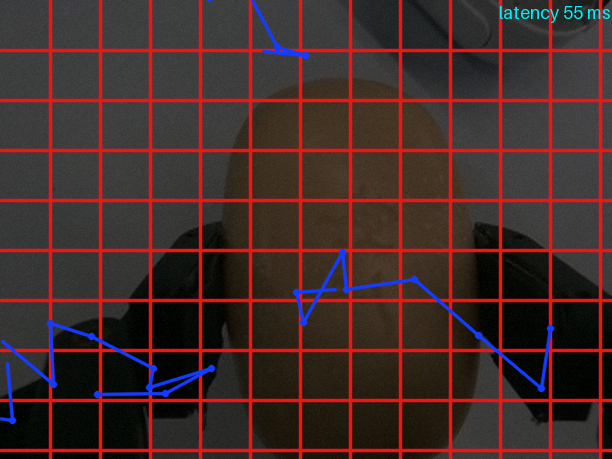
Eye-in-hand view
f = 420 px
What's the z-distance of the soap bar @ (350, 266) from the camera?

77 mm

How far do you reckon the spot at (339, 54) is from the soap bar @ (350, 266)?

178 mm

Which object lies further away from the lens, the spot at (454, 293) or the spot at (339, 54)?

the spot at (339, 54)

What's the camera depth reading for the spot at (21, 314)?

184 mm

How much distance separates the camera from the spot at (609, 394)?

66 mm

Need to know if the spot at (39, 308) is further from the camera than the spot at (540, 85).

no

